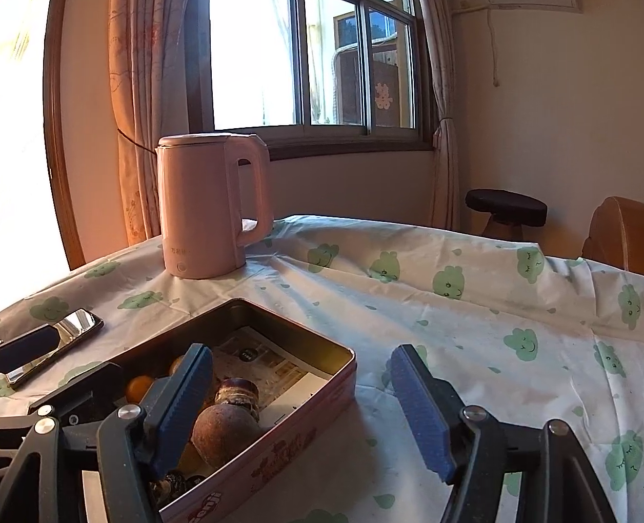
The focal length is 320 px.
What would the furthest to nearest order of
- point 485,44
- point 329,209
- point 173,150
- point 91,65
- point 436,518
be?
point 485,44 → point 329,209 → point 91,65 → point 173,150 → point 436,518

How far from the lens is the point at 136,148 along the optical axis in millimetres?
842

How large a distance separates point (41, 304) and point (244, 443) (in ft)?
1.290

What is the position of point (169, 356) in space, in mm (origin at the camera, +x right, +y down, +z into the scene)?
(-143, 90, 262)

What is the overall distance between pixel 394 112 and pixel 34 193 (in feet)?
7.063

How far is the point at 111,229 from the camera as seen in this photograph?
926mm

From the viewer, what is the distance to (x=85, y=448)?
0.186ft

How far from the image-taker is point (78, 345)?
0.287 metres

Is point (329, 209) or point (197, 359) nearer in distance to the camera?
point (197, 359)

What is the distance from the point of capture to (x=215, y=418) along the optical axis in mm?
167

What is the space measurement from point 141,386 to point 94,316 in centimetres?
20.3

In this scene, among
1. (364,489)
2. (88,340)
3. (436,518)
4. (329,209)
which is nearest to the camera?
(436,518)

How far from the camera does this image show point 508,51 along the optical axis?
171.5cm

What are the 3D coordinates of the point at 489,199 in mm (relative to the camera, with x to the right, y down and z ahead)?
(1113, -410, 1842)

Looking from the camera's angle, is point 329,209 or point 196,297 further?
point 329,209

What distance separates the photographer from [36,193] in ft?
2.373

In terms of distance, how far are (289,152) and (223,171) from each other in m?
1.030

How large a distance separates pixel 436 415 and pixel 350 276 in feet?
1.154

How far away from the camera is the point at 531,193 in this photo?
201.0 centimetres

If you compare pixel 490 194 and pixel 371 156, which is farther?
pixel 490 194

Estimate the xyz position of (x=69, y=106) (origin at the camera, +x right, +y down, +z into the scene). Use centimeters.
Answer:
(-82.1, -52.3, 69.6)

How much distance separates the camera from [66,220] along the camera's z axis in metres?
0.817

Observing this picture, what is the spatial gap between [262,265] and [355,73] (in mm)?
1688
